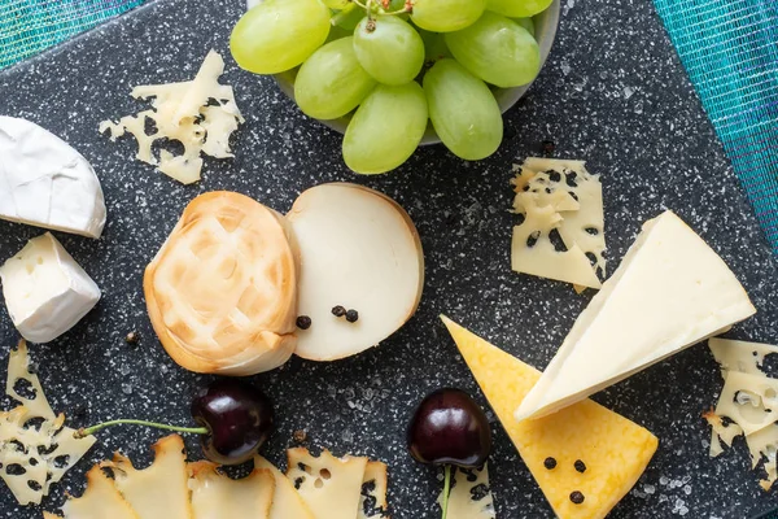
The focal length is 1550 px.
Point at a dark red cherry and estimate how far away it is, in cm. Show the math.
Location: (232, 421)
Endpoints: (226, 379), (239, 462)
Apparent size = √((239 − 226)² + (462 − 379)²) = 84 px
Actual size ≈ 2.5 cm
Depth = focal length × actual size / apparent size = 1550 × 2.5 / 84 = 46.1 cm
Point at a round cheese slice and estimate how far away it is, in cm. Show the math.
Location: (224, 287)
Endpoints: (224, 192), (226, 374)
Apparent size = √((226 − 224)² + (374 − 192)²) = 182 px
Actual size ≈ 5.5 cm
Depth = focal length × actual size / apparent size = 1550 × 5.5 / 182 = 46.8 cm
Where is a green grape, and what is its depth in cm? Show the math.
Location: (463, 110)
Endpoints: (437, 62), (488, 156)
Apparent size = √((488 − 437)² + (156 − 62)²) = 107 px
Actual size ≈ 3.0 cm
Depth = focal length × actual size / apparent size = 1550 × 3.0 / 107 = 43.5 cm
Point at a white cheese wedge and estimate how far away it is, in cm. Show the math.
Location: (643, 315)
Endpoints: (516, 417), (716, 256)
Apparent size = √((716 − 516)² + (417 − 256)²) = 257 px
Actual size ≈ 7.6 cm
Depth = focal length × actual size / apparent size = 1550 × 7.6 / 257 = 45.8 cm
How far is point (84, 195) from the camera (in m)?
0.476
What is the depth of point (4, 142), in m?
0.474
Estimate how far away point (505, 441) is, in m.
0.481
